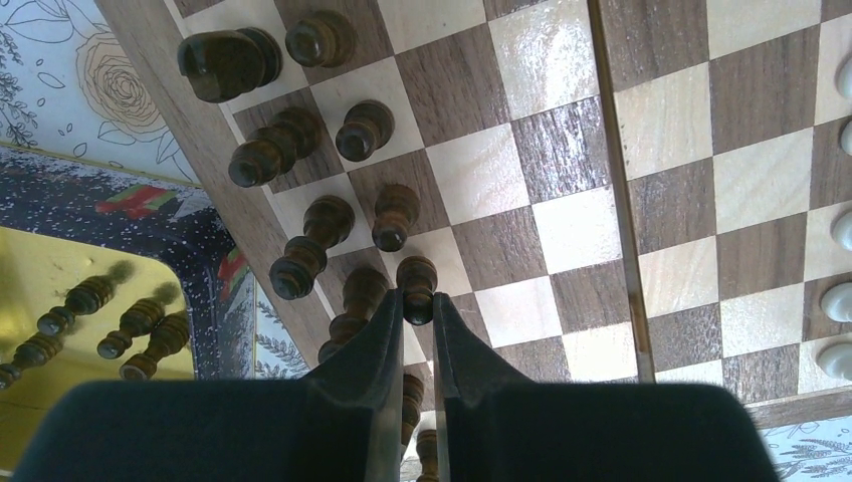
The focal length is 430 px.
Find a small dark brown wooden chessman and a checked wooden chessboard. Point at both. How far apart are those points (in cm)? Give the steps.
Small dark brown wooden chessman: at (330, 215), depth ≈ 14.9 cm
Checked wooden chessboard: at (477, 67), depth ≈ 13.3 cm
Gap across the image ≈ 6.6 cm
Depth gap = 14.9 - 13.3 = 1.6 cm
Total distance = √(gap across the image² + depth gap²) = √(6.6² + 1.6²) = 6.8 cm
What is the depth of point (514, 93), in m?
0.136
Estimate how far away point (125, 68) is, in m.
0.166
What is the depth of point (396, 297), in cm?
13.4
